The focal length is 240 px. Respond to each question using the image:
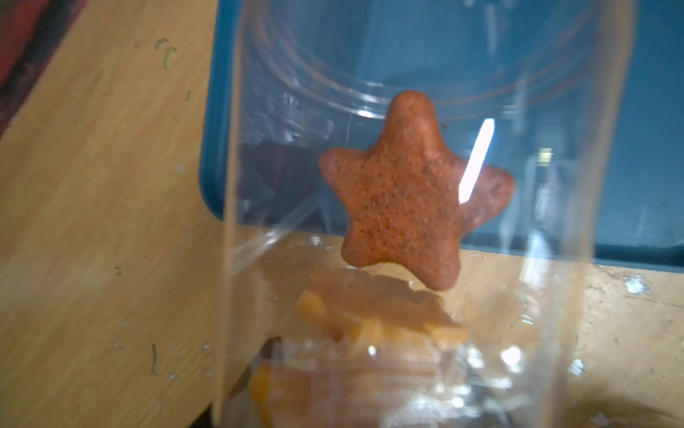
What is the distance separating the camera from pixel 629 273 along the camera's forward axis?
0.12 meters

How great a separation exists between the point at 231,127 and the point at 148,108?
0.296 feet

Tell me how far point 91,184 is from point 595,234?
14.73 inches

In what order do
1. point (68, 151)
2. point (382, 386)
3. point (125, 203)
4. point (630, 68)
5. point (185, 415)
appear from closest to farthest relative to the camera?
1. point (382, 386)
2. point (630, 68)
3. point (185, 415)
4. point (125, 203)
5. point (68, 151)

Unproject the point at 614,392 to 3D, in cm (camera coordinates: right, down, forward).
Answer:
(13.6, 8.5, 12.3)

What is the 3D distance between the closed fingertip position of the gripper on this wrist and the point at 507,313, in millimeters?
97

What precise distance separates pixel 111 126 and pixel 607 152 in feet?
1.19

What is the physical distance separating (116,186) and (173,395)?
16.8 cm

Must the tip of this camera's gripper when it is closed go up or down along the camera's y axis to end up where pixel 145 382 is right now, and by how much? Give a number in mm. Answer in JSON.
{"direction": "down", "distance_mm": 71}

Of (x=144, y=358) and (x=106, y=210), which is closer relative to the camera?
(x=144, y=358)

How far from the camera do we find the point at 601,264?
4.88 inches

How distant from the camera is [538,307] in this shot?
0.13m

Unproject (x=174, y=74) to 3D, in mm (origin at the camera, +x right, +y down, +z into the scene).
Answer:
(-148, -112, 201)

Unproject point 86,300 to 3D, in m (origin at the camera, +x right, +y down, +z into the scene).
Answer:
(-0.228, 0.068, 0.206)

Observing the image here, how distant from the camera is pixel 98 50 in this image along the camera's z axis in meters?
0.23

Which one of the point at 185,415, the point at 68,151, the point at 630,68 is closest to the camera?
the point at 630,68

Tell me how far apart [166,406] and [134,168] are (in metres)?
0.18

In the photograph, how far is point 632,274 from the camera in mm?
124

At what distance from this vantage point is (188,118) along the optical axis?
0.638 ft

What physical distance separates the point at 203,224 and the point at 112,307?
4.24 inches

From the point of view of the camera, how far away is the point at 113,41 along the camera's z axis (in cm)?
22.1

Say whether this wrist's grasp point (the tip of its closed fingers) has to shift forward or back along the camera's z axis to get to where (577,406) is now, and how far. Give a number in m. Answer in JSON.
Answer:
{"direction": "forward", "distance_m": 0.030}

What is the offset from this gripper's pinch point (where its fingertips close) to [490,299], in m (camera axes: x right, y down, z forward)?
(0.079, -0.007, 0.041)

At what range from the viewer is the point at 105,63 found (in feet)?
0.73

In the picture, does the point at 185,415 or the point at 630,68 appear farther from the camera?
the point at 185,415

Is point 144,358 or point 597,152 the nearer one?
point 597,152

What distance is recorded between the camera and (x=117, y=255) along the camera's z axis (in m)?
0.20
